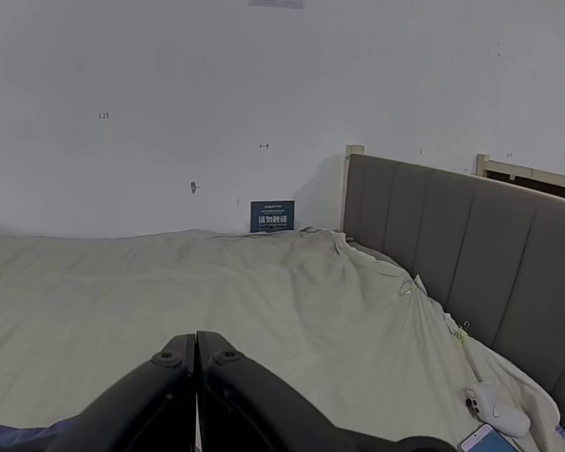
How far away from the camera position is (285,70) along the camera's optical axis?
3.687ft

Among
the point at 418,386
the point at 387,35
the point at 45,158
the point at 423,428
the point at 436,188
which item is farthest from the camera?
the point at 387,35

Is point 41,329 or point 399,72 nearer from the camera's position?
point 41,329

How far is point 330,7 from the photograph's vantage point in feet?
3.59

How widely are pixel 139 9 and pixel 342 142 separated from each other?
0.96 meters

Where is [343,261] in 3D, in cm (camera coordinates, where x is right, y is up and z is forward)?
(17.9, -10.2, 91.0)

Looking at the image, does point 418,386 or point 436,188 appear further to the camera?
point 436,188

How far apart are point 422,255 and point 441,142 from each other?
2.952 ft

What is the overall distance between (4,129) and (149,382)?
4.556ft

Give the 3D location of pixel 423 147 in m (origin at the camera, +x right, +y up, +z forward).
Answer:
(0.670, 0.341, 1.377)

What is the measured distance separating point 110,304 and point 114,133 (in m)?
0.70

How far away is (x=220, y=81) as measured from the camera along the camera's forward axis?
3.515 feet

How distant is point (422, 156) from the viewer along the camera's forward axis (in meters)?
1.39

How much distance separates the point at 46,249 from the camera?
858 millimetres

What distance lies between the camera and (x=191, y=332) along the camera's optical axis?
571 millimetres

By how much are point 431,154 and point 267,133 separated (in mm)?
800

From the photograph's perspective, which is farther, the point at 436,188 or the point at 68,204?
the point at 68,204

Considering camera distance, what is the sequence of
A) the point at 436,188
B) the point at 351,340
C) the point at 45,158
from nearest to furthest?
the point at 351,340 → the point at 436,188 → the point at 45,158

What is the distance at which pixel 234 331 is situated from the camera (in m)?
0.59

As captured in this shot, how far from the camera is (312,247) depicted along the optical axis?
1039 millimetres

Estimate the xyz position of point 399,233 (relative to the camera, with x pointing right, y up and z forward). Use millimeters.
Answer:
(325, -25, 855)

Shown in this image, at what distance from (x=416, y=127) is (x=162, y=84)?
110.4 cm

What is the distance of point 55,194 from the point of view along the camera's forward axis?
101.0 centimetres
